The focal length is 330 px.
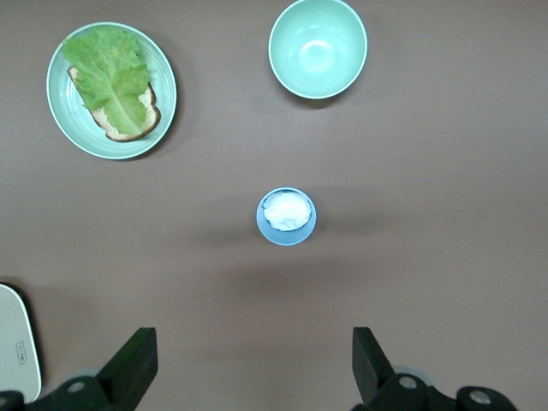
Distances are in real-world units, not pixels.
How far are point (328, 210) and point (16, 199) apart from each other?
525 millimetres

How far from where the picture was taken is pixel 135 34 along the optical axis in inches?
19.40

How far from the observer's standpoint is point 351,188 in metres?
0.536

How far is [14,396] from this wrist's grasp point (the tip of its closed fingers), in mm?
95

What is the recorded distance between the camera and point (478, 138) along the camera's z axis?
51.7 cm

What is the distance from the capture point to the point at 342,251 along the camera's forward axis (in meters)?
0.553

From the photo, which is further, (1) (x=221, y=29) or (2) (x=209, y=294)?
(2) (x=209, y=294)

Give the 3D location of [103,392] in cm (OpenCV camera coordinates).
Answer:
(-5.4, 5.7, 10.2)

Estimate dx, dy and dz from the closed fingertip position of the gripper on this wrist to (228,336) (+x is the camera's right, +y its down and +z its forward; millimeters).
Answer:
(-75, 163, 419)

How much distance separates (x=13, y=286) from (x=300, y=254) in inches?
20.08

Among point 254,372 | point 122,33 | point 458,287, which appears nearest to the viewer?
point 122,33

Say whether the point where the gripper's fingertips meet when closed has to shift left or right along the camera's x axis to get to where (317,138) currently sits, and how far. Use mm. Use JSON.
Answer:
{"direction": "right", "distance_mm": 74}

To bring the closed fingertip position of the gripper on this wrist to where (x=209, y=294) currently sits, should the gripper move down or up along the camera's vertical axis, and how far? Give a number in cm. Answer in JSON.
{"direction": "down", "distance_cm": 8.4}

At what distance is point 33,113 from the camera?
533mm

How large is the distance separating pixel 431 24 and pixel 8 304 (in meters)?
0.828

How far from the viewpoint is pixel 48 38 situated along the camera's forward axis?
0.515 m

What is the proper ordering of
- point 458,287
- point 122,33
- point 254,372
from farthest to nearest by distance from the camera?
point 254,372
point 458,287
point 122,33

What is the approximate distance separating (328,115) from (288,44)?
0.393 ft

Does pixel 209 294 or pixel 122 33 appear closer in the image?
pixel 122 33

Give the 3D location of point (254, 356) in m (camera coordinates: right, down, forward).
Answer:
(-0.039, 0.262, 0.588)

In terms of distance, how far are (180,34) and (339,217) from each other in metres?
0.379

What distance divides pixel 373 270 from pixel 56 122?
1.889 feet

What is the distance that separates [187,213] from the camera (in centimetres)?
55.1

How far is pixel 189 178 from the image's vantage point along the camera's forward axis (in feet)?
1.778

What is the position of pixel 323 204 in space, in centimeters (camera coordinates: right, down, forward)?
(7.6, -0.8, 54.2)

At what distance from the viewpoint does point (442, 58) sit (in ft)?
1.643
